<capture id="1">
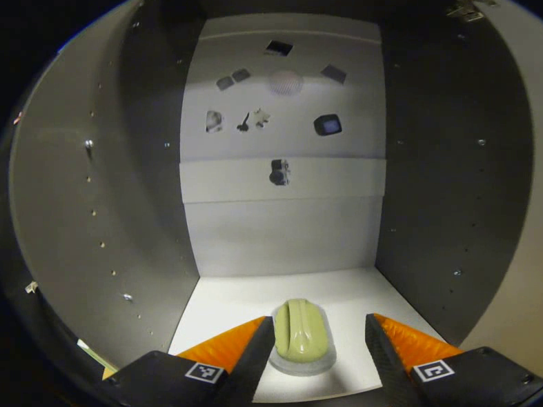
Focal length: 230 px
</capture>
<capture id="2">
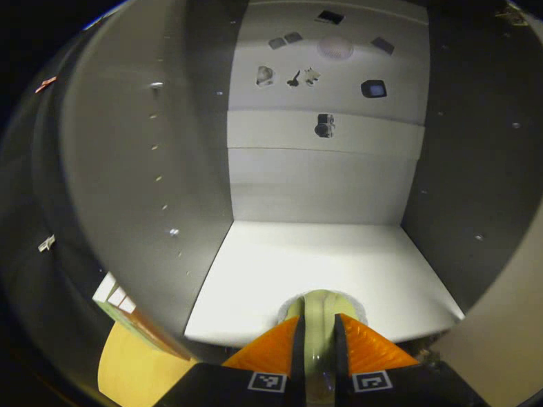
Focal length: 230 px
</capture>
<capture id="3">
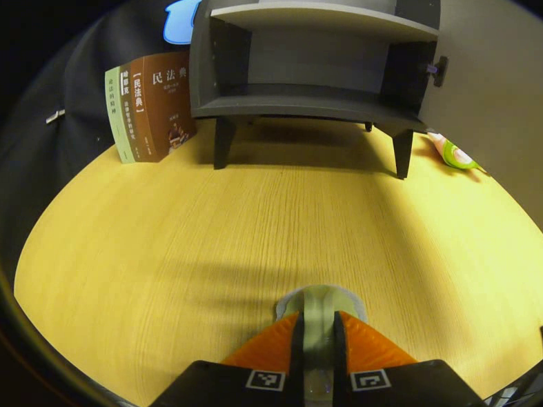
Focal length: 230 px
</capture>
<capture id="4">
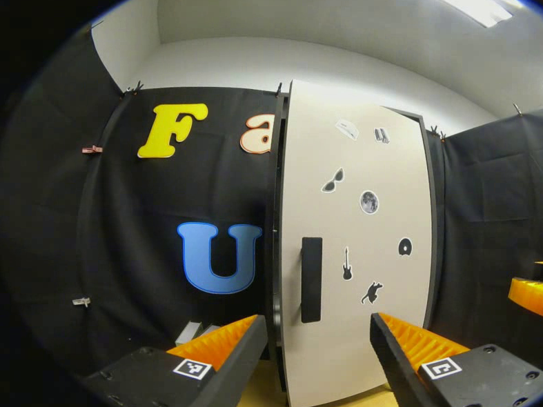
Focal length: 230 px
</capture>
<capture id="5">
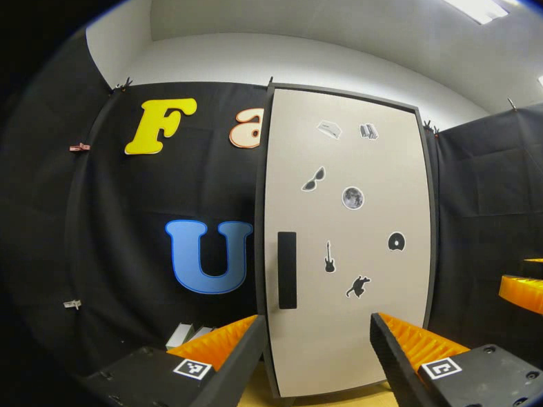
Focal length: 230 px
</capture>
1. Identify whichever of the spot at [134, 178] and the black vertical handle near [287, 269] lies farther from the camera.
the spot at [134, 178]
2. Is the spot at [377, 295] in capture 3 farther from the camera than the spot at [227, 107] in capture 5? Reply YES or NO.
NO
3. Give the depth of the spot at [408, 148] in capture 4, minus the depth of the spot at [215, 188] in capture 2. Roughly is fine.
3 in
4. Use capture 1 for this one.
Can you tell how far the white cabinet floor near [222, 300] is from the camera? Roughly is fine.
13 in
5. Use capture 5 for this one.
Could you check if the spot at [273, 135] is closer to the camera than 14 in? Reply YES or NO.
NO
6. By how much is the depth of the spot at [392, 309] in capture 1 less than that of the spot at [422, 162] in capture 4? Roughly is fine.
7 in
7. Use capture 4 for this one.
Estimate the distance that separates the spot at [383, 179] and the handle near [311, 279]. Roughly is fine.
10 in
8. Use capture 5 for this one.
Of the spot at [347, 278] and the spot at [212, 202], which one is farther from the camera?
the spot at [212, 202]
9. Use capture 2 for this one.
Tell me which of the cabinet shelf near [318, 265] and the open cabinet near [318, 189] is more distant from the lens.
the open cabinet
